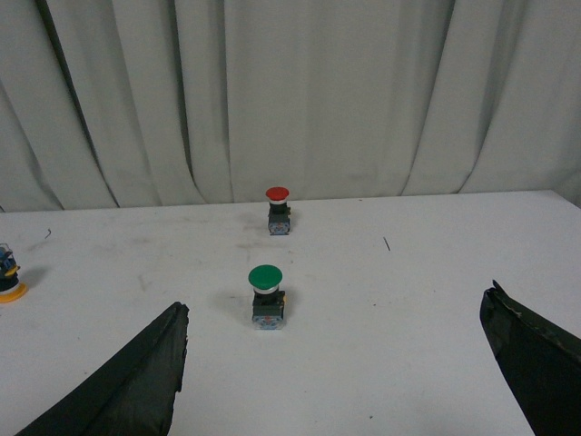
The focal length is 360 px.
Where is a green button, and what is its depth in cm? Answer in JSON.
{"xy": [265, 277], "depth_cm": 40.2}
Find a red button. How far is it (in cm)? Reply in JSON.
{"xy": [277, 194], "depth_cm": 58.3}
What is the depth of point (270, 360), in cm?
39.9
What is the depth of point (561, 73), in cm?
58.1
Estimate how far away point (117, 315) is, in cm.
46.5
